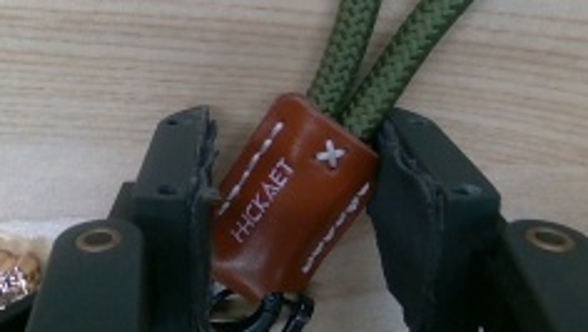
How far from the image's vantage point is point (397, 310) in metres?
0.12

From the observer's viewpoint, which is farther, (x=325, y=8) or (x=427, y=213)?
(x=325, y=8)

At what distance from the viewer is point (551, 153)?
0.372ft

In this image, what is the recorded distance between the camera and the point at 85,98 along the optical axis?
0.10 m

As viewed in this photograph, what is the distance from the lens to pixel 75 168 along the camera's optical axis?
0.11m

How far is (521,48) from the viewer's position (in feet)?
0.34

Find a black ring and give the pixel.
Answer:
(257, 330)

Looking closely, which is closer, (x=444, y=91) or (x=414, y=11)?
(x=414, y=11)

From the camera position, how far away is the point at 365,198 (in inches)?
3.54

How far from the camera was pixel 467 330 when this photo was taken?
0.08 m

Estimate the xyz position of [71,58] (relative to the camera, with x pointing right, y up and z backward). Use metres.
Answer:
(-0.043, 0.021, -0.100)

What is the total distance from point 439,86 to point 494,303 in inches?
1.81

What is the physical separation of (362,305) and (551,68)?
0.206 feet

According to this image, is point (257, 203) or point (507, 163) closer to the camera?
point (257, 203)

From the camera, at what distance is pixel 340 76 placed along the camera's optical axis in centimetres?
8.4

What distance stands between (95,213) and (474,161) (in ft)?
0.26

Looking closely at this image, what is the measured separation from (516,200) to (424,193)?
5.0 cm

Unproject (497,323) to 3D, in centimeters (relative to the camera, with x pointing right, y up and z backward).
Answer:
(2.6, -2.0, -7.5)
